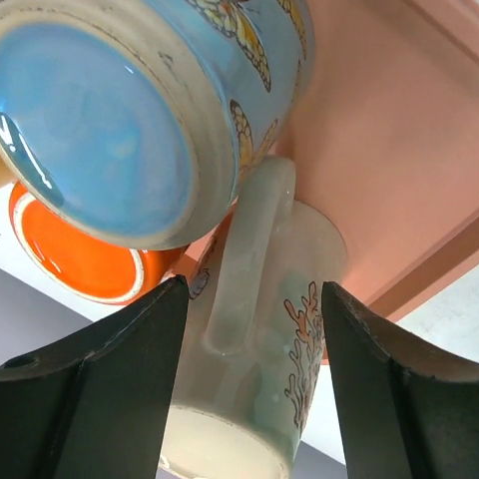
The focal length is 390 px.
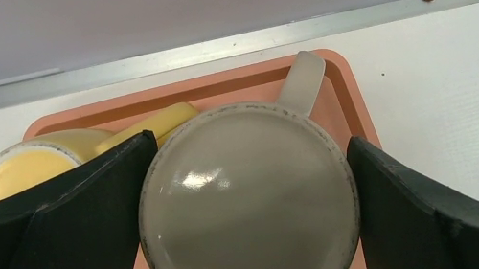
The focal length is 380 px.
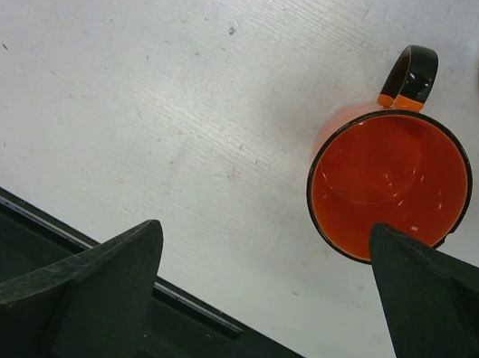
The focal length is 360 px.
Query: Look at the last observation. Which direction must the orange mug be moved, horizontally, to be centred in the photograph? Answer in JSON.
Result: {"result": "left"}
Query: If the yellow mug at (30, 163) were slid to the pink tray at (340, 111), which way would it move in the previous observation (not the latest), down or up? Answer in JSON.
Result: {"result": "up"}
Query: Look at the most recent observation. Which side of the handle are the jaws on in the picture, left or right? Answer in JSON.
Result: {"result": "left"}
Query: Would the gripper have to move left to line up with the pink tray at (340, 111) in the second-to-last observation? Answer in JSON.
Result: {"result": false}
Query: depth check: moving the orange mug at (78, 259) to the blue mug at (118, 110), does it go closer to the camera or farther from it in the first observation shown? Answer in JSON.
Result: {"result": "closer"}
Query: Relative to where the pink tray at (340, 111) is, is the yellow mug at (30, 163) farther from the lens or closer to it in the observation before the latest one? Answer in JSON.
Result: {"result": "closer"}
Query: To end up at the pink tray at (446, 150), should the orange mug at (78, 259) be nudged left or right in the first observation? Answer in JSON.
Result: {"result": "right"}
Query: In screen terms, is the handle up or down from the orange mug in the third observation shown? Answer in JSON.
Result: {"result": "up"}
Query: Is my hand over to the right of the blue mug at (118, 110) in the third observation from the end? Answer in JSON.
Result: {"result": true}
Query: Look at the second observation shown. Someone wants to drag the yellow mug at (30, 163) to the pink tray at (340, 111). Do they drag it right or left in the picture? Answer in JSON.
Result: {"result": "right"}
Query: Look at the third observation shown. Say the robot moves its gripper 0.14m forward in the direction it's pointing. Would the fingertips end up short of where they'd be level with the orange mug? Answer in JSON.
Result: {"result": false}
